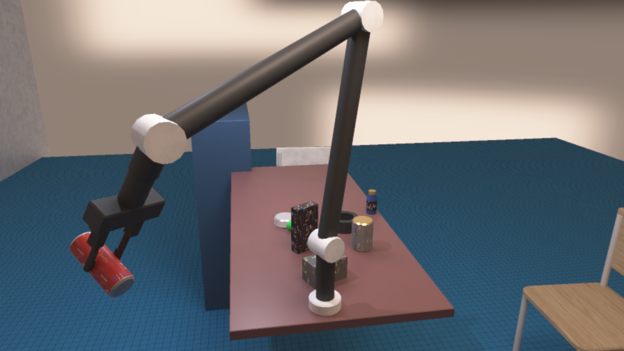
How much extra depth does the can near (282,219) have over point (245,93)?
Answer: 91 centimeters
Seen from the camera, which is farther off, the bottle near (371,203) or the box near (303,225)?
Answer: The bottle
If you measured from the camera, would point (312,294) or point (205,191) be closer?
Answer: Point (312,294)
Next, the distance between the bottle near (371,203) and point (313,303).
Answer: 72 centimeters
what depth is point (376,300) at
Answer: 128 centimeters
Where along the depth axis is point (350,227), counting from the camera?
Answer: 168 centimeters
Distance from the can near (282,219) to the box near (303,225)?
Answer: 23 centimeters
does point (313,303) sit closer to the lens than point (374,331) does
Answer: Yep
